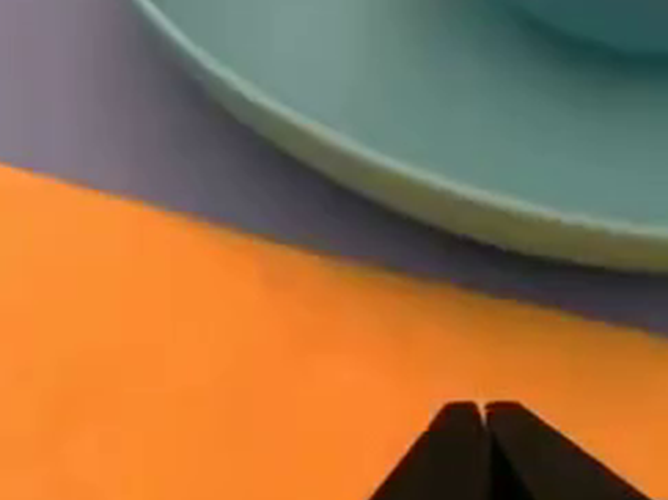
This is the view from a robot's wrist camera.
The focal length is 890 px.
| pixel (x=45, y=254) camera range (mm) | 170 |
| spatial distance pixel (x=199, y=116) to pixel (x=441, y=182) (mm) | 76 |
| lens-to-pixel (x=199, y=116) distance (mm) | 205 |
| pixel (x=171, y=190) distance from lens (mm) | 191 |
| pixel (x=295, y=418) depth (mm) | 151 |
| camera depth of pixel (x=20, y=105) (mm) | 205 |
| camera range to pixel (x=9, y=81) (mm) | 210 |
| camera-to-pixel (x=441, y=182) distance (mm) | 149 |
